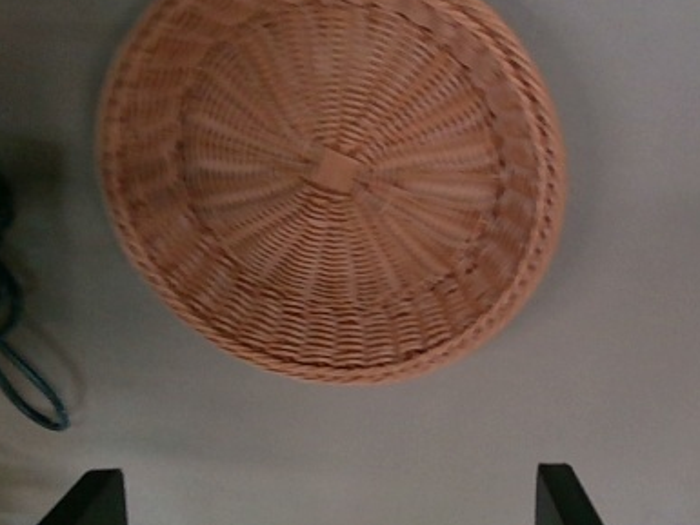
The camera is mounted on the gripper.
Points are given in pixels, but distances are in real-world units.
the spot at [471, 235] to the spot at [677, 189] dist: 145 mm
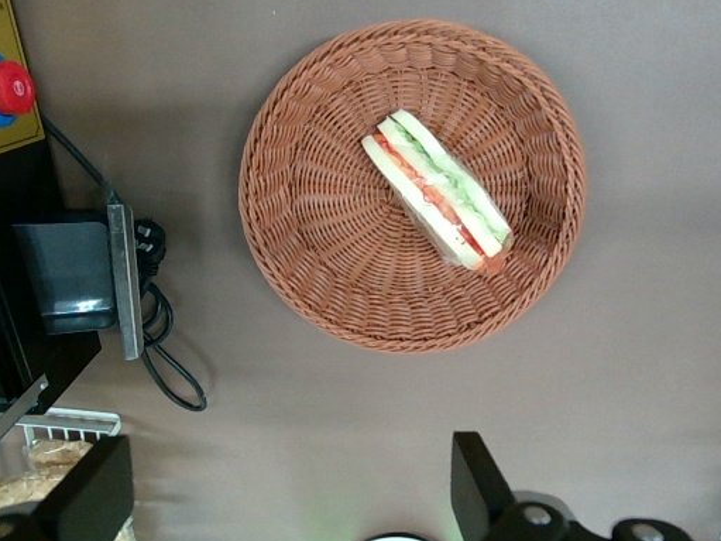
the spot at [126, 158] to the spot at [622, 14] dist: 458 mm
